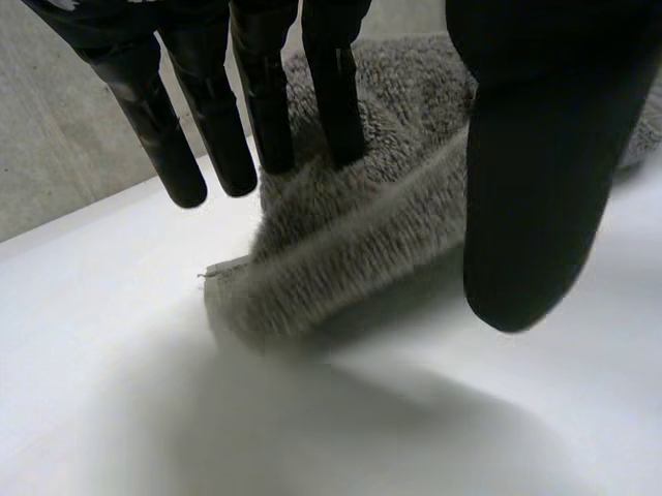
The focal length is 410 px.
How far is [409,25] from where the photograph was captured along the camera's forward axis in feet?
3.10

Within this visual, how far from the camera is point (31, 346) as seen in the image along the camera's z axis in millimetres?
271

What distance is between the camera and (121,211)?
1.670 ft

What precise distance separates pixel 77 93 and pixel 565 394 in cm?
72.2

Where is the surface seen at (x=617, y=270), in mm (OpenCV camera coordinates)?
(153, 10, 216)

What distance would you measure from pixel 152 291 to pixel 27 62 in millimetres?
497

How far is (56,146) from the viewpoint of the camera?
23.69 inches

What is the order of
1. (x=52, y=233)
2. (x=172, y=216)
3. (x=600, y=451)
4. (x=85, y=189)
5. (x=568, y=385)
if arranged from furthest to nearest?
(x=85, y=189) > (x=52, y=233) > (x=172, y=216) > (x=568, y=385) > (x=600, y=451)

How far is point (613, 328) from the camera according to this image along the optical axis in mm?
186

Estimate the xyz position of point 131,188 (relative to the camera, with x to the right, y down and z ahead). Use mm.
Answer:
(-333, -105, 672)

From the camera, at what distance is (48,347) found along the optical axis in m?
0.27

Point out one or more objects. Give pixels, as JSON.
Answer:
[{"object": "towel", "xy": [352, 259]}]

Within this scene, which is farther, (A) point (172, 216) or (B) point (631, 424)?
(A) point (172, 216)

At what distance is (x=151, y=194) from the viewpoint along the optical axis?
57.4cm

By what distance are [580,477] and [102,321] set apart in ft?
0.92

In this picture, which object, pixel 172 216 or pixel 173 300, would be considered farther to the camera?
pixel 172 216

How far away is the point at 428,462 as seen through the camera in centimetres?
15.1

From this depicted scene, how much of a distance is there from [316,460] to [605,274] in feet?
0.58
